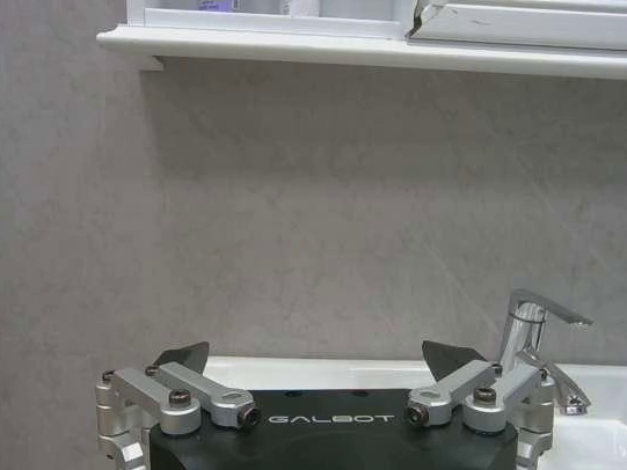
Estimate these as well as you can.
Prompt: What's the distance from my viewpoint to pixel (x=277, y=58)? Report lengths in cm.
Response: 45.1 cm

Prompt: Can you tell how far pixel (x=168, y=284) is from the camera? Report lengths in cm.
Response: 58.7 cm

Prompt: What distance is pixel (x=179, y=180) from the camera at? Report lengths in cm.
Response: 56.4 cm

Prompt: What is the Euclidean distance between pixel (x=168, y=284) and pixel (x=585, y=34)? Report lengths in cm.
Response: 54.0 cm

